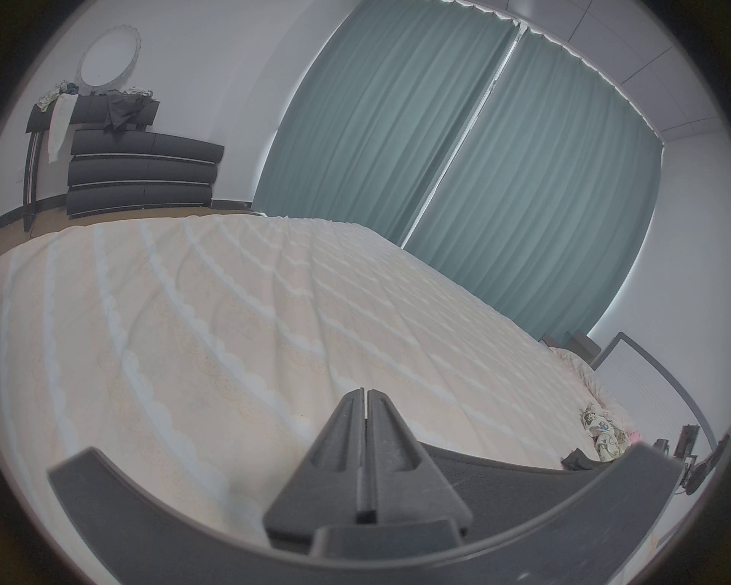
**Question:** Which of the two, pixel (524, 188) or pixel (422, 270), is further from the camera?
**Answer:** Probably pixel (524, 188).

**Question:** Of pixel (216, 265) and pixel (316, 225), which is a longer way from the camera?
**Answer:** Pixel (316, 225) lies farther out.

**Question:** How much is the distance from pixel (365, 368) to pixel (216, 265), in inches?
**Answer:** The distance is about 10.1 in.

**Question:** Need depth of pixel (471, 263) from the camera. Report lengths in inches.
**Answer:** Roughly 52.1 in.

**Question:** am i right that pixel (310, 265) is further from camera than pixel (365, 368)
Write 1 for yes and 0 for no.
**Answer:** 1

